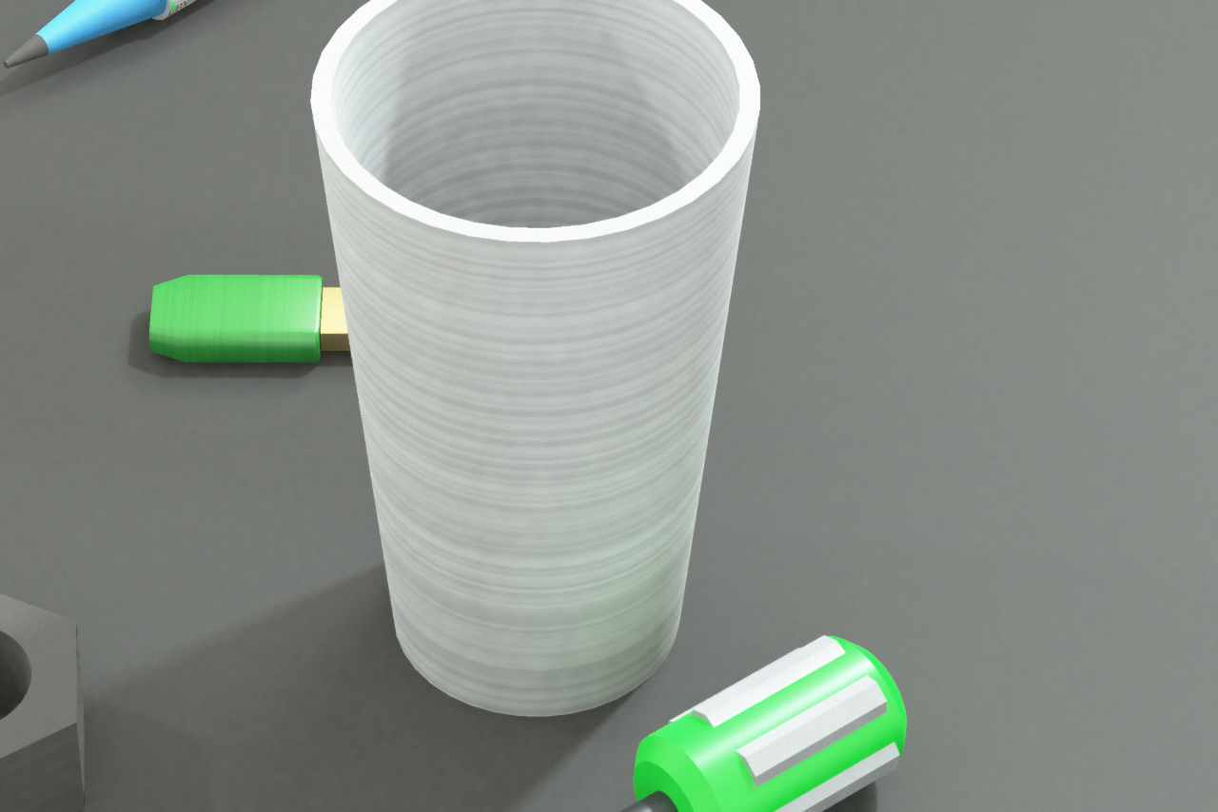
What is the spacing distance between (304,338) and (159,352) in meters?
0.03

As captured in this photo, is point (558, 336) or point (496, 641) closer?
point (558, 336)

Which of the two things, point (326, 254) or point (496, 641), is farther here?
point (326, 254)

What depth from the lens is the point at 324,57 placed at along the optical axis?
2.556 ft

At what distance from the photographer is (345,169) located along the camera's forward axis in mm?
760

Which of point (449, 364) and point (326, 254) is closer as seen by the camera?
point (449, 364)

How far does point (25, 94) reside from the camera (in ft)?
3.10

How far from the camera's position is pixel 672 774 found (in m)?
0.80

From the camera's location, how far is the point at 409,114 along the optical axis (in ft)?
2.63

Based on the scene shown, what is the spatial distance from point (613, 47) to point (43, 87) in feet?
0.59

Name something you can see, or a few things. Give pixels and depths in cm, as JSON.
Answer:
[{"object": "cup", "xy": [536, 334], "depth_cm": 76.4}]

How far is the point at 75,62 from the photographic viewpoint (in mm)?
953

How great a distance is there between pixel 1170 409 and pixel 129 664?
0.612 feet

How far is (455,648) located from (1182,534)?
0.13 metres

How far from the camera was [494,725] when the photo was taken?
83.1 centimetres

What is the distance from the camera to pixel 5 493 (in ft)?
2.85

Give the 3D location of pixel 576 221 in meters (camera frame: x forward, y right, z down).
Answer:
(0.825, -0.005, -0.030)

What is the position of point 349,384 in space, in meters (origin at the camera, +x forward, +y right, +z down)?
(0.890, -0.045, -0.004)
